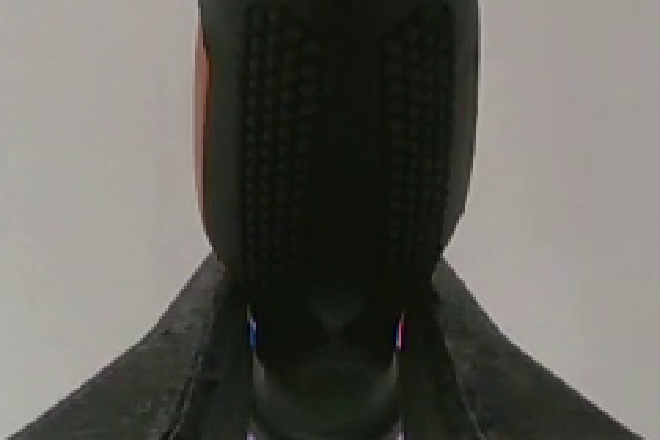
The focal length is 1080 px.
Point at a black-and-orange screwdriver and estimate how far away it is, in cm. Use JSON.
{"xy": [342, 4], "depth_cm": 8.9}
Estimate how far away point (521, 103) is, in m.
0.31
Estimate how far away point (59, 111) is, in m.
0.34
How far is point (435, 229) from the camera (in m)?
0.11
